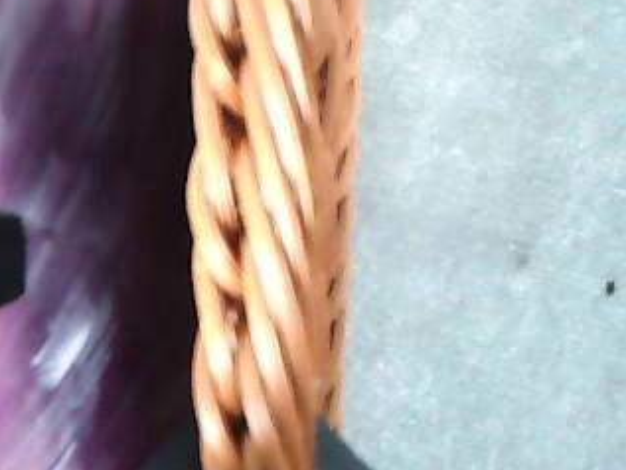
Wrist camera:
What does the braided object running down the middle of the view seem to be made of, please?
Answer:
Wicker or similar woven strands
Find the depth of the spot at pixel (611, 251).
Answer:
about 0.245 m
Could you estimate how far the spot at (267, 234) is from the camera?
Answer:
about 0.097 m
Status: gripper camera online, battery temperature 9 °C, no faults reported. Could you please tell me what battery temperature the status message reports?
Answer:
The reported battery temperature is 9 °C.
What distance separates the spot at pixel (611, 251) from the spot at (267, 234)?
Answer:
about 0.170 m
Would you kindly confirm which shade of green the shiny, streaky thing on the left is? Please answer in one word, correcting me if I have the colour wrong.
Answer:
Purple
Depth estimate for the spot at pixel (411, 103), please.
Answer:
about 0.274 m
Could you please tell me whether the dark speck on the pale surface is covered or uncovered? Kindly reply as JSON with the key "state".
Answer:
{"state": "uncovered"}
